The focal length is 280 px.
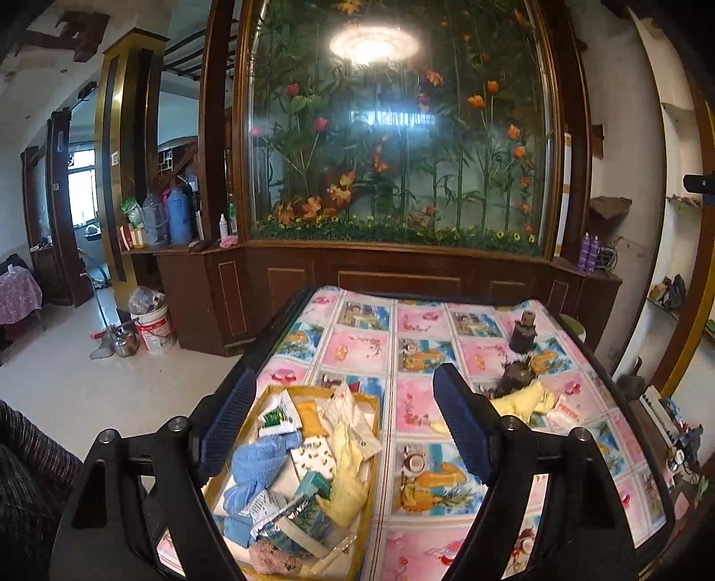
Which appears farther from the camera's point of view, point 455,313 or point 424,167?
point 424,167

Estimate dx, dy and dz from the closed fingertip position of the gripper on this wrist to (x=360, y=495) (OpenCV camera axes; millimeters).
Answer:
(19, 193, 118)

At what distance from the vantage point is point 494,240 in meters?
1.377

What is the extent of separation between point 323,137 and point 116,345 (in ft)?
6.723

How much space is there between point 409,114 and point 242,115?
35.60 inches

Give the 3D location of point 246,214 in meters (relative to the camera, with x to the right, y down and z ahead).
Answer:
(-0.566, -0.457, 1.483)

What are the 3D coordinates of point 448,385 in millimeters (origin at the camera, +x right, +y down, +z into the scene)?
(40, 36, 97)

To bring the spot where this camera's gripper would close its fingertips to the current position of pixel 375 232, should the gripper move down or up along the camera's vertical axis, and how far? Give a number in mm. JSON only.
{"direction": "up", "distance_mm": 364}

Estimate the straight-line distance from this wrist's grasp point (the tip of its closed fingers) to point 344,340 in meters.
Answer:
0.487

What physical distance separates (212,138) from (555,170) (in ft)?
6.624

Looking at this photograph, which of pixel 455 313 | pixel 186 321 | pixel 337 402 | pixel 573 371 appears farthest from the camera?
pixel 186 321

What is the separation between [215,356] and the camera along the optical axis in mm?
1696

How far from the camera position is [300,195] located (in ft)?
4.702

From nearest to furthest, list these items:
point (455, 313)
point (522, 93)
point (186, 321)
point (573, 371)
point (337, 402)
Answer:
1. point (337, 402)
2. point (573, 371)
3. point (455, 313)
4. point (522, 93)
5. point (186, 321)

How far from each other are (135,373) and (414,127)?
89.89 inches

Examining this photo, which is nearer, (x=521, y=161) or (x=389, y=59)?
(x=389, y=59)

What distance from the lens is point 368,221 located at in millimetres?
1474

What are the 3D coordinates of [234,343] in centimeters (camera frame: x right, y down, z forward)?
(-72.3, 33.4, 171.2)

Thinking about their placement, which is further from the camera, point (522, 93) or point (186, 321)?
point (186, 321)

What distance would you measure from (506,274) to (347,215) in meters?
0.955

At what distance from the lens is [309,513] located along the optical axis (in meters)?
0.209

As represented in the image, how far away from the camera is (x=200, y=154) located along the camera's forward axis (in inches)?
51.98

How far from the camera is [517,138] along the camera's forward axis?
1.123 metres

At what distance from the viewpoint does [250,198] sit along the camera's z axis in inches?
57.90

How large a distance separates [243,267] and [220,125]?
92.6cm

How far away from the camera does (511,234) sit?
134.9cm

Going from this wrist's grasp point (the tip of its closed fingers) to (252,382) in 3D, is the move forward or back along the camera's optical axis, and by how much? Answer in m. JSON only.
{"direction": "back", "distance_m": 0.029}
